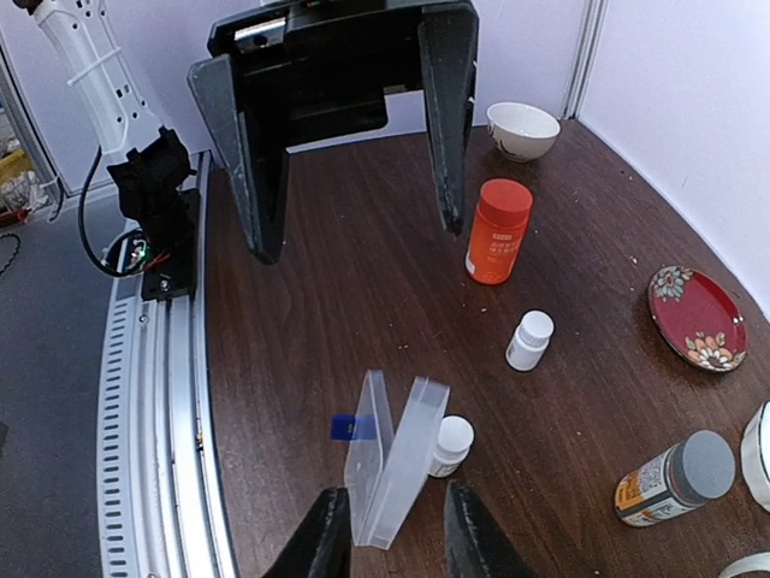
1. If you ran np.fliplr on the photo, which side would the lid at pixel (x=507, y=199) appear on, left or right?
left
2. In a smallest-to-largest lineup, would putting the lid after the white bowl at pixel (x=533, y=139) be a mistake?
yes
